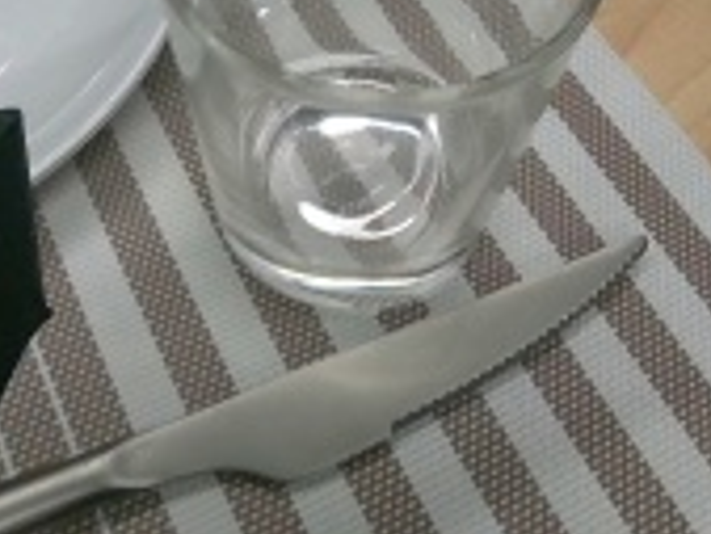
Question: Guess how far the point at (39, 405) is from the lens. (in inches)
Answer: around 7.5 inches

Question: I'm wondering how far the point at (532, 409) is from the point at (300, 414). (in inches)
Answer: around 1.9 inches

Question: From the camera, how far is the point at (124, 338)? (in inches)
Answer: around 7.8 inches

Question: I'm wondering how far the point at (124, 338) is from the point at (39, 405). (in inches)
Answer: around 0.9 inches

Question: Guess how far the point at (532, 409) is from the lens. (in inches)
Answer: around 7.7 inches

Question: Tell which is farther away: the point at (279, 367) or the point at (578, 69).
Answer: the point at (578, 69)

